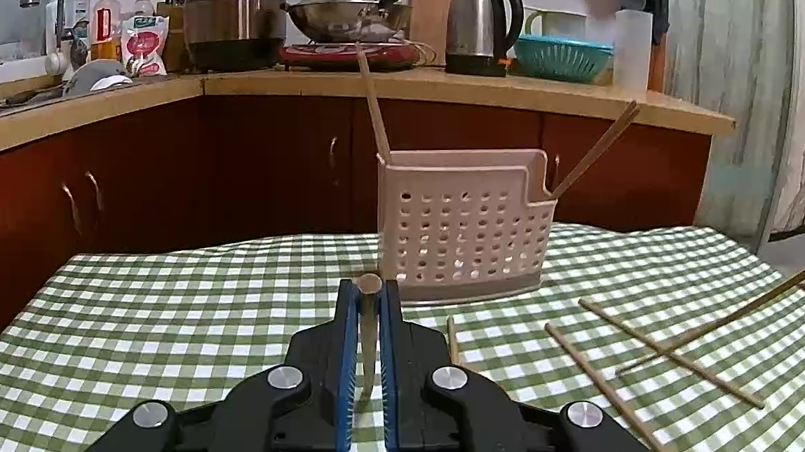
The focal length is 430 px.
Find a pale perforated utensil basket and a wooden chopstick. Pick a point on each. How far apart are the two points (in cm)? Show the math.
Pale perforated utensil basket: pixel (464, 220), depth ≈ 40.4 cm
Wooden chopstick: pixel (585, 303), depth ≈ 41.6 cm
Offset across the image ≈ 17.2 cm
Depth offset = 41.6 − 40.4 = 1.2 cm
Straight-line distance = √(offset across the image² + depth offset²) = √(17.2² + 1.2²) = 17.2 cm
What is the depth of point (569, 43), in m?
0.915
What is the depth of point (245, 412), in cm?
6.2
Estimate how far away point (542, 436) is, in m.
0.061
